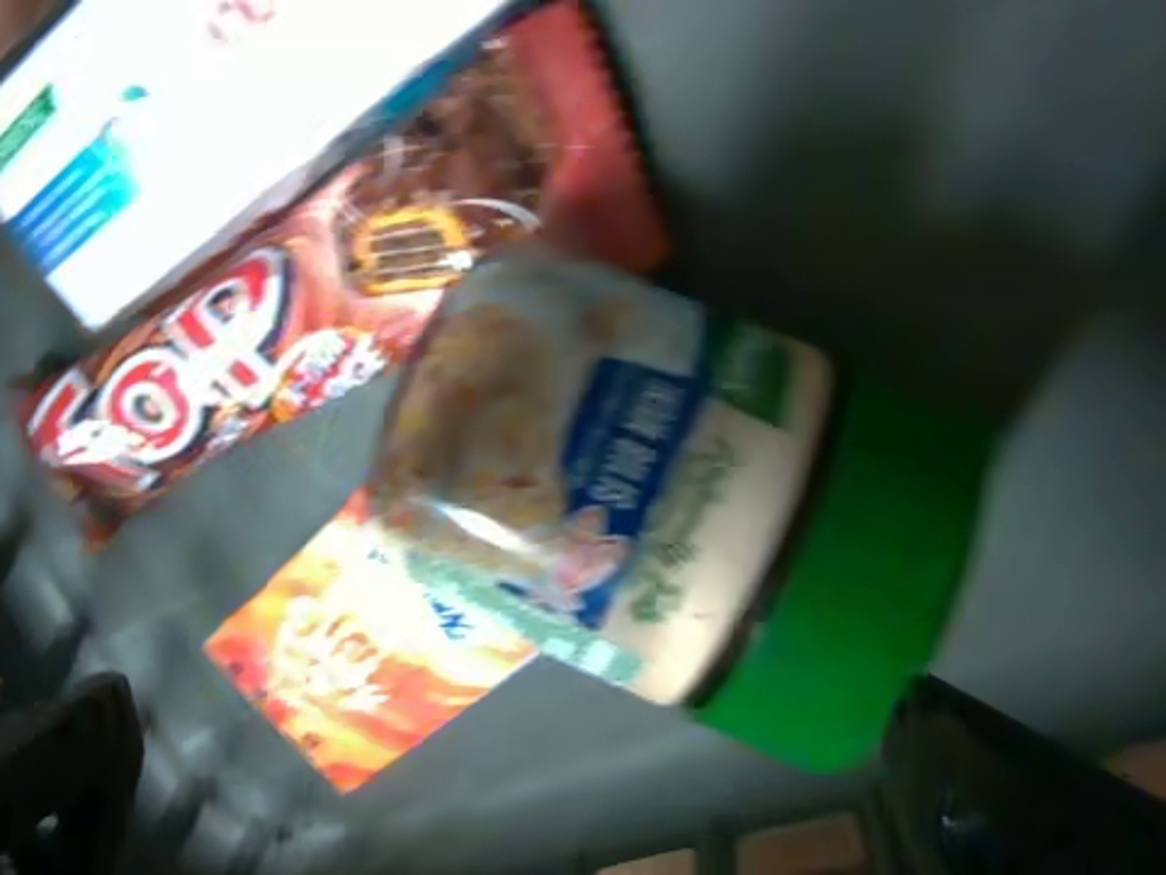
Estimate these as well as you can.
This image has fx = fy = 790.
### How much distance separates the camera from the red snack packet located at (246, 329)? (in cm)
About 17.4 centimeters

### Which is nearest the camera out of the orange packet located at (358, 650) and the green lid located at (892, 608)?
The green lid

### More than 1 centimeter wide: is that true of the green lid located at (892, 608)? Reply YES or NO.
YES

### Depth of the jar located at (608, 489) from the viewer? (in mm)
About 105 millimeters

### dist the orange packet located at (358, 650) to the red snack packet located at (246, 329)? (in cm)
About 7.5 centimeters

